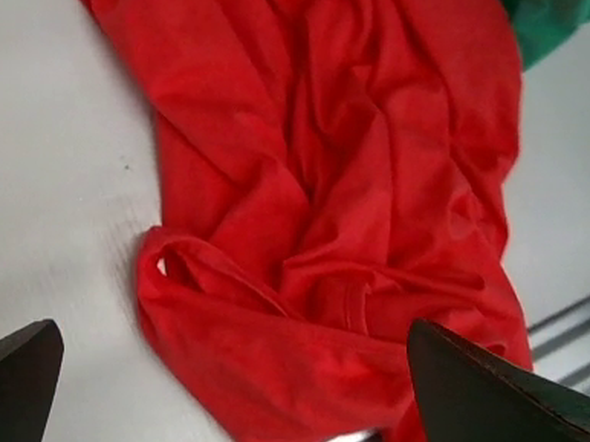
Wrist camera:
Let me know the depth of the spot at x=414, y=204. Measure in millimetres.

375 millimetres

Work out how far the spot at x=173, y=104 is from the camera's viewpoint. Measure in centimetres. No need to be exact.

34 centimetres

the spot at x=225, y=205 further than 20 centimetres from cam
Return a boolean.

true

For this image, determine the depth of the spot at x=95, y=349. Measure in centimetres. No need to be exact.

34 centimetres

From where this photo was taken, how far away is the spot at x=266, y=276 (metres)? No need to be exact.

0.35 metres

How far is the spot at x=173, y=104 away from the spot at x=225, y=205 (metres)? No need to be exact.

0.06 metres

